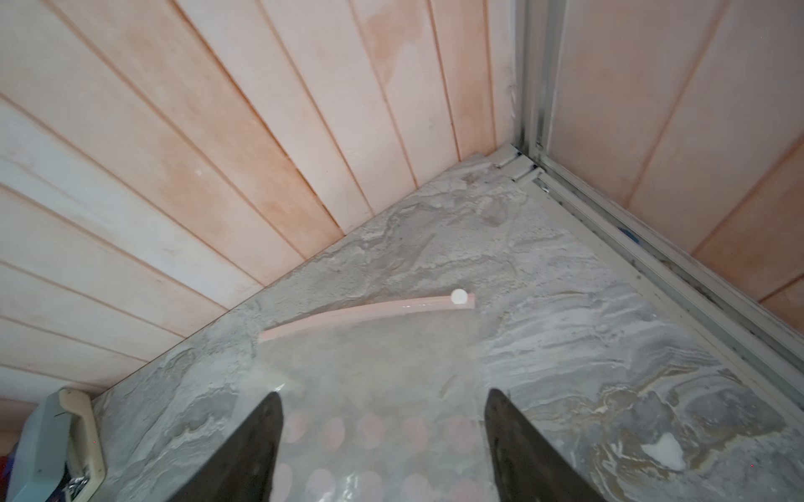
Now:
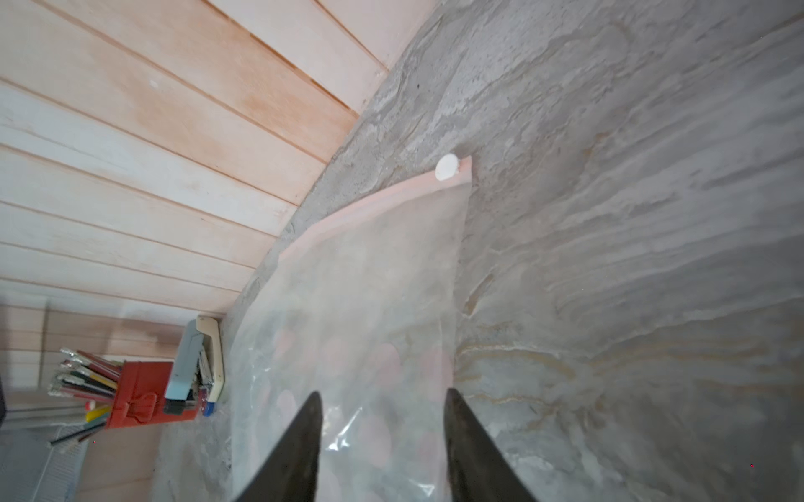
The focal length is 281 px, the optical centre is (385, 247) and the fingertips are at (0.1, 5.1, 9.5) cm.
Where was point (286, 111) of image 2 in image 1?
[294, 218]
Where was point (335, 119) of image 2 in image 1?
[327, 232]
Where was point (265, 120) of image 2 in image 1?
[274, 219]
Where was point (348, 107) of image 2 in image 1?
[339, 227]
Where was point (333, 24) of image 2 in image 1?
[351, 179]
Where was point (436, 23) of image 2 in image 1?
[413, 205]
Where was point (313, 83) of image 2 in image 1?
[323, 207]
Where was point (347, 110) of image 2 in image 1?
[338, 228]
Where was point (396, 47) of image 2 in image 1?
[383, 203]
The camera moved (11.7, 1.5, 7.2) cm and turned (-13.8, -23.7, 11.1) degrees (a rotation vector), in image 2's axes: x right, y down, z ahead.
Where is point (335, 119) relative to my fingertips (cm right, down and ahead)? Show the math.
Same point in image 1: (327, 232)
Lens distortion: small
Corrected for the turn = (327, 232) rotated by (13.8, 23.7, -11.1) degrees = (436, 162)
Parallax in x = 436 - 335 = 101 px
Pixels from centre = 436 - 385 = 51 px
Depth = (focal length × move right - pixels from centre × move ahead) / parallax = (281 × 11.7 - 51 × 7.2) / 101 = (3287.7 - 367.2) / 101 = 2920.5 / 101 = 28.9 cm
Right of the camera ≈ -5.2 cm
Down from the camera ≈ -12.4 cm
Offset = (right, down, depth) - fingertips = (-5.2, -12.4, 28.9) - (0.1, 5.1, 9.5) = (-5.3, -17.5, 19.4) cm
Is that point where the fingertips would close? no
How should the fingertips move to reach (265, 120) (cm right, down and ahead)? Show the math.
Same point in image 1: (274, 219)
Lens distortion: small
Corrected for the turn = (274, 219) rotated by (13.8, 23.7, -11.1) degrees = (384, 163)
Parallax in x = 384 - 265 = 119 px
Pixels from centre = 384 - 385 = -1 px
Depth = (focal length × move right - pixels from centre × move ahead) / parallax = (281 × 11.7 - (-1) × 7.2) / 119 = (3287.7 - (-7.2)) / 119 = 3294.9 / 119 = 27.7 cm
Right of the camera ≈ -11.8 cm
Down from the camera ≈ -11.7 cm
Offset = (right, down, depth) - fingertips = (-11.8, -11.7, 27.7) - (0.1, 5.1, 9.5) = (-11.9, -16.8, 18.2) cm
Is that point where the fingertips would close? no
